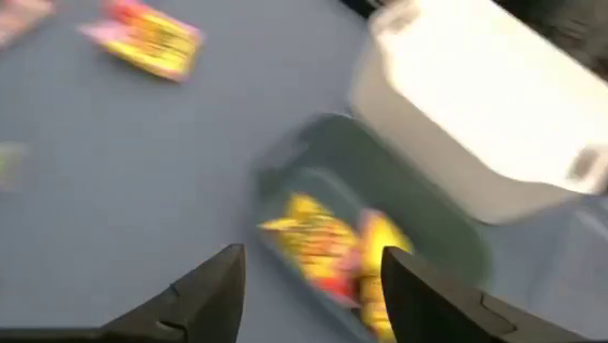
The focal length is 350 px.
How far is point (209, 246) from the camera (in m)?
0.246
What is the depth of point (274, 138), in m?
0.299
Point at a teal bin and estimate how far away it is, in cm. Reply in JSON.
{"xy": [331, 163], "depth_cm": 28.0}
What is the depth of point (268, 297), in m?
0.240
